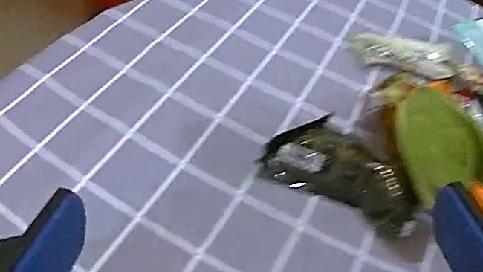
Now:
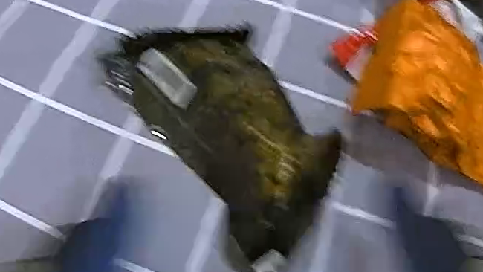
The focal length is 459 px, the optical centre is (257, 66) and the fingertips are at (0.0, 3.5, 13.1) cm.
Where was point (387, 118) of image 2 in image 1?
[397, 161]
